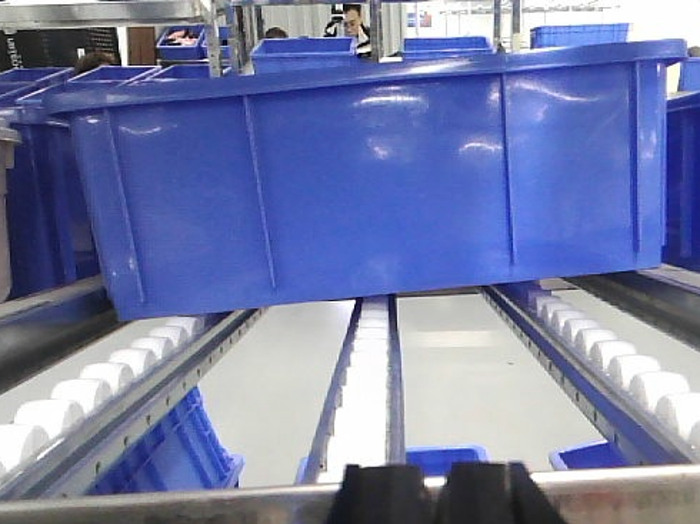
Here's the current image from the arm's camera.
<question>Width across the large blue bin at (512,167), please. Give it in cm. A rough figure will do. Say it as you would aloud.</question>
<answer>Sixteen centimetres.</answer>
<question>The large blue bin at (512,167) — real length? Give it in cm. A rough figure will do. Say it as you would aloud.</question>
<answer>Forty-two centimetres.</answer>
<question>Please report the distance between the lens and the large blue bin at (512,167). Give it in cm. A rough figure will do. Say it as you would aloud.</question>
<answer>Fifty-four centimetres.</answer>
